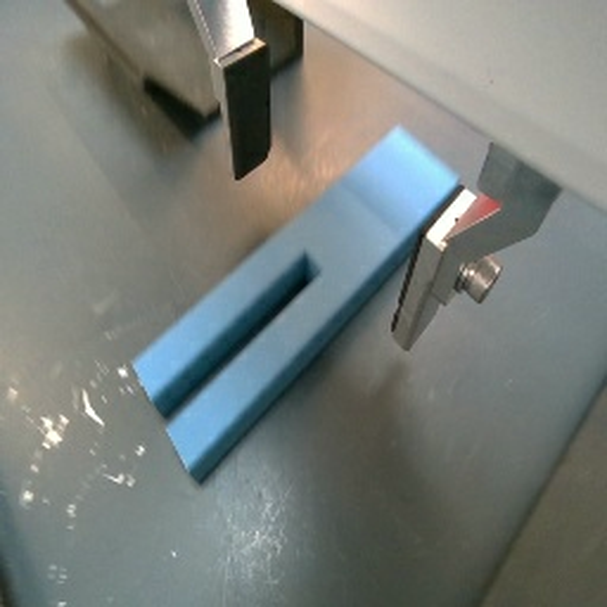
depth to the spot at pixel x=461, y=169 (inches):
8
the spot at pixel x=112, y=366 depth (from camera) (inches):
6
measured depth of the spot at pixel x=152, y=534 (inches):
5
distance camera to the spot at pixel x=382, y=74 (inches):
9
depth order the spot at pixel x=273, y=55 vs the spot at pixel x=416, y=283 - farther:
spot at pixel x=273, y=55
